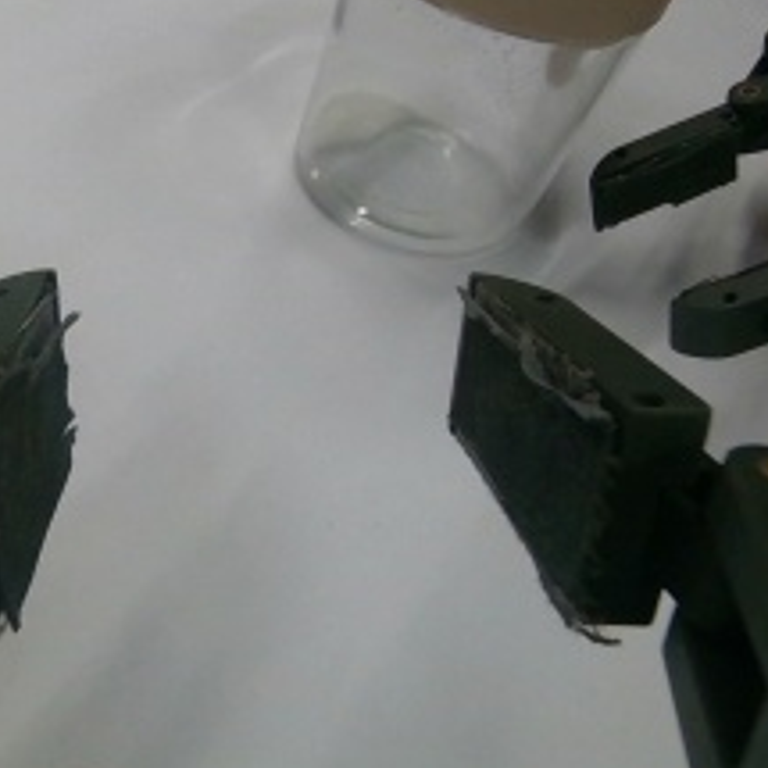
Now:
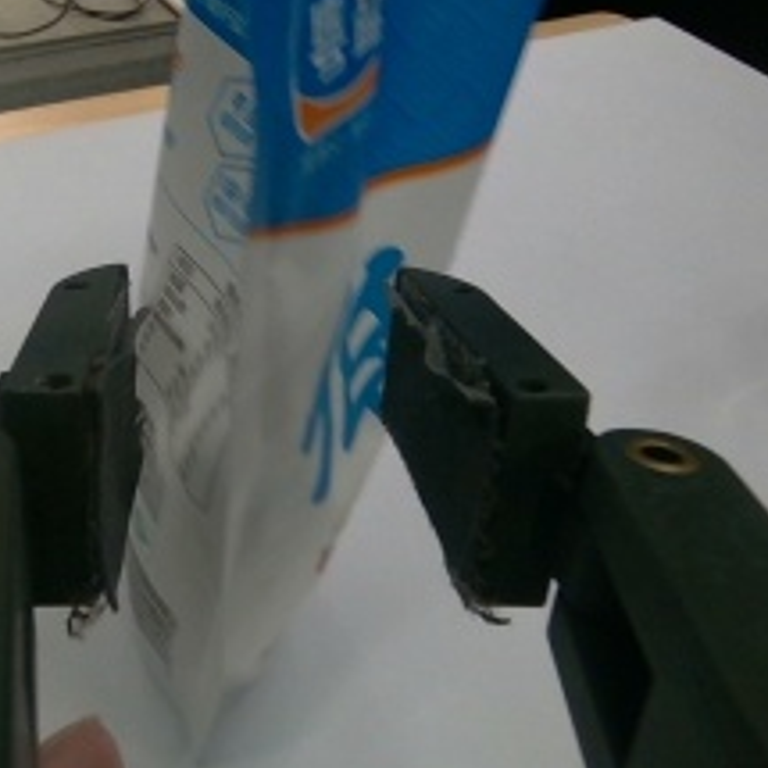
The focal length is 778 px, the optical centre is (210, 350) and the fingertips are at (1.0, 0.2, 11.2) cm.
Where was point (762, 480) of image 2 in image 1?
[208, 178]
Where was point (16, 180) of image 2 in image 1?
out of view
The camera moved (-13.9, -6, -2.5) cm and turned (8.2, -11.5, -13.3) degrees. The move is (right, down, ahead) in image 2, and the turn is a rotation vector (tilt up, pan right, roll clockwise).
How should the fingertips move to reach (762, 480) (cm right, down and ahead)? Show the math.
Match in image 1: (208, 178)
Lens distortion: small
With the camera's turn undone = (208, 178) rotated by (-8.2, 11.5, 13.3) degrees = (391, 311)
Shift in x = 391 − 762 = -371 px
Pixels from centre = 391 − 210 = 181 px
Depth = (focal length × move right − pixels from centre × move ahead) ÷ shift = (778 × (-13.9) − 181 × (-2.5)) ÷ (-371) = (-10814.2 − (-452.5)) ÷ (-371) = -10361.7 ÷ (-371) = 27.9 cm
Right of the camera ≈ 20.0 cm
Down from the camera ≈ 4.7 cm
Offset = (right, down, depth) − fingertips = (20.0, 4.7, 27.9) − (1.0, 0.2, 11.2) = (19.0, 4.5, 16.7) cm
Between the fingers? no
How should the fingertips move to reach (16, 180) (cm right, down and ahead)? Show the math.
Match in image 1: out of view, so can't triangulate
Depth by eye ≈ 32.9 cm
Right of the camera = (x − centre x) × depth ÷ focal length = (16 − 210) × 32.9 ÷ 778 = -8.2 cm
Down from the camera = (y − centre y) × depth ÷ focal length = (180 − 350) × 32.9 ÷ 778 = -7.2 cm
Offset = (right, down, depth) − fingertips = (-8.2, -7.2, 32.9) − (1.0, 0.2, 11.2) = (-9.2, -7.4, 21.7) cm
Between the fingers? no
